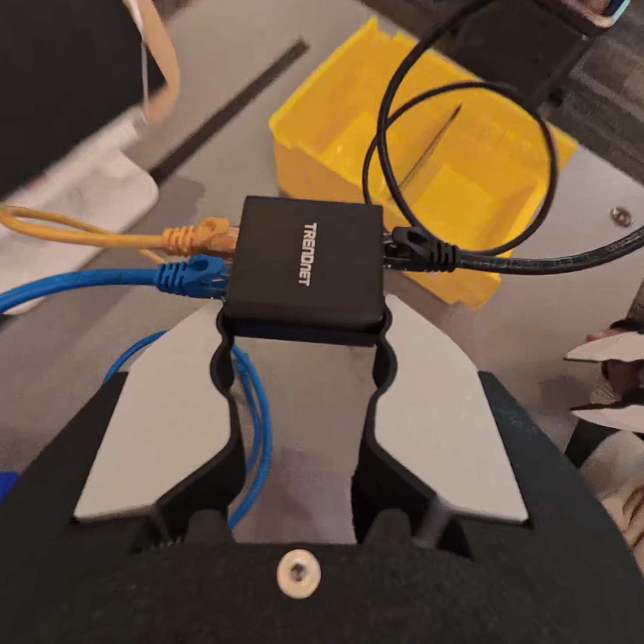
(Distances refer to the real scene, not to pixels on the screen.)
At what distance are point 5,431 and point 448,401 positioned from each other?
427 millimetres

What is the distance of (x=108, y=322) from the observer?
0.373m

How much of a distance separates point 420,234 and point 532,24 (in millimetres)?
1611

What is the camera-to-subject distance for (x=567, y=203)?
52.7 centimetres

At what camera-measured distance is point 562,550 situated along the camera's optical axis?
0.057 meters

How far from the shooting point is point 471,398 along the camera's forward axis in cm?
8.4

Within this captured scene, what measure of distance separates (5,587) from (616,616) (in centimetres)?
8.6

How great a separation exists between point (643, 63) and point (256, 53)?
6.963ft

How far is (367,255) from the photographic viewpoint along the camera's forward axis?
4.69 inches

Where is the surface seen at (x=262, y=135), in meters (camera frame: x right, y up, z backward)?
(-0.081, 0.251, -0.476)

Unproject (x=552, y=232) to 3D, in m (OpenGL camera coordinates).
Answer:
(0.316, 0.124, -0.507)

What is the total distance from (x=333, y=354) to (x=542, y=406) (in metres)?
0.257

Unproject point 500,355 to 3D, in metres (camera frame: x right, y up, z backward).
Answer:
(0.215, -0.041, -0.441)

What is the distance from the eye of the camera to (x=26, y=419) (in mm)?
334

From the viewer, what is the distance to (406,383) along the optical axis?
88 mm

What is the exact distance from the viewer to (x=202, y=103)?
47.6 centimetres

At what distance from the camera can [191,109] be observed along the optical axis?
470 mm
